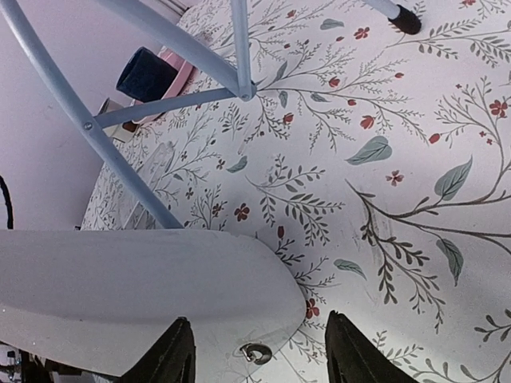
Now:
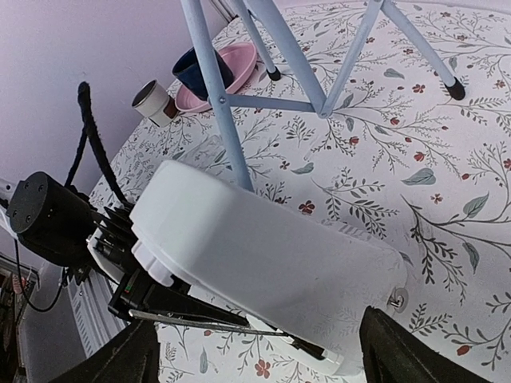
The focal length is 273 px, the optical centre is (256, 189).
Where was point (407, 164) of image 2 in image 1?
[352, 136]
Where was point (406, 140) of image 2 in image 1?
[350, 103]
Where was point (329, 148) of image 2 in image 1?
[262, 133]
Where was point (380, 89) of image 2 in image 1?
[316, 47]
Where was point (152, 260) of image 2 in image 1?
moved
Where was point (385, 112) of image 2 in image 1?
[322, 74]
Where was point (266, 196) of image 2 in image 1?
[205, 204]
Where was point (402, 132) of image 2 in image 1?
[344, 93]
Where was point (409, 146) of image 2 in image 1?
[353, 111]
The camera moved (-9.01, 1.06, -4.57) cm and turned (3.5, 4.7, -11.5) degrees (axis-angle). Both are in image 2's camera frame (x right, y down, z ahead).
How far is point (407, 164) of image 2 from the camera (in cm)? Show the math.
Match in image 1: (352, 136)
Lens distortion: too large to triangulate
Estimated depth ~ 24.2 cm
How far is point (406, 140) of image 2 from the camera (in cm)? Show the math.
Match in image 1: (350, 103)
Lens distortion: too large to triangulate
Estimated depth ~ 25.4 cm
